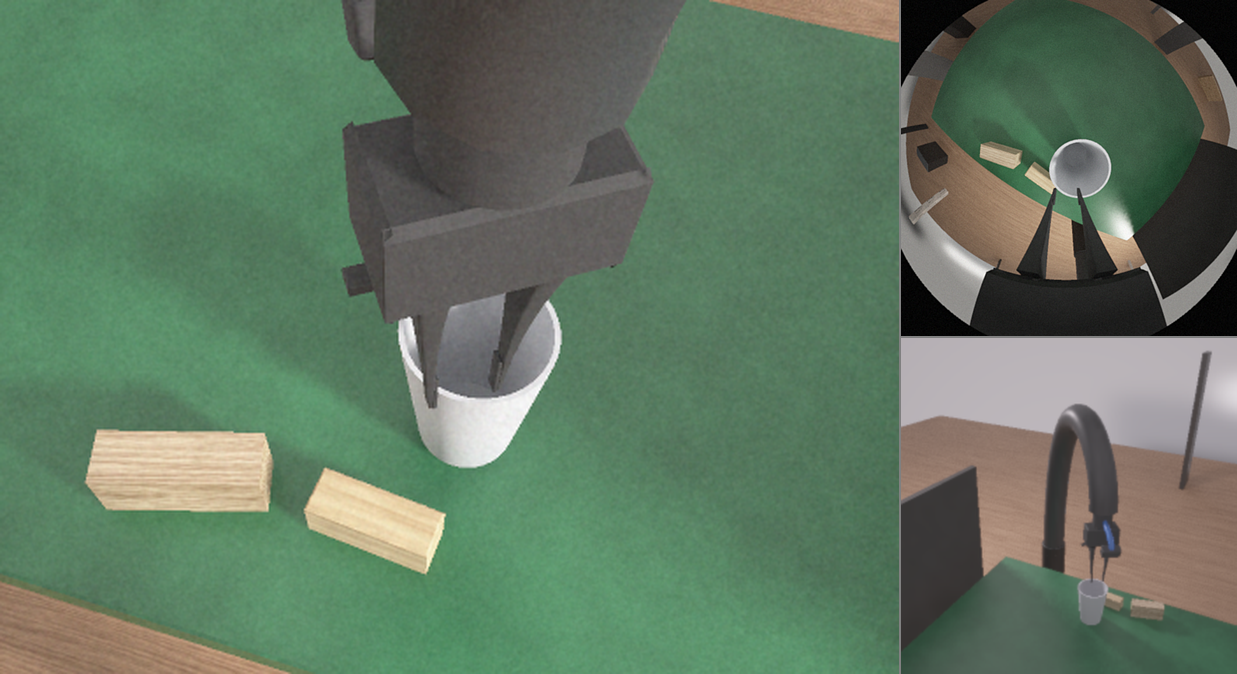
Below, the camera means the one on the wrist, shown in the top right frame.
### I'd like the distance from the camera to pixel (x=1036, y=196).
Depth: 11.5 inches.

### Pixel (x=961, y=119) vs pixel (x=1003, y=193): is the first one nearer the camera? (yes/no)
yes

### What's the depth of the block at (x=1040, y=177) in this frame?
The depth is 9.4 inches.

### Which of pixel (x=1056, y=136) and pixel (x=1168, y=225) is at the front, depth-wise?
Closer: pixel (x=1056, y=136)

### Depth estimate for the cup at (x=1080, y=168), please.
9.8 inches or so.

### What depth does the camera see pixel (x=1026, y=81) at?
Around 7.8 inches.

### Less than 4 inches from the camera: is that where pixel (x=1020, y=78) is? (yes/no)
no

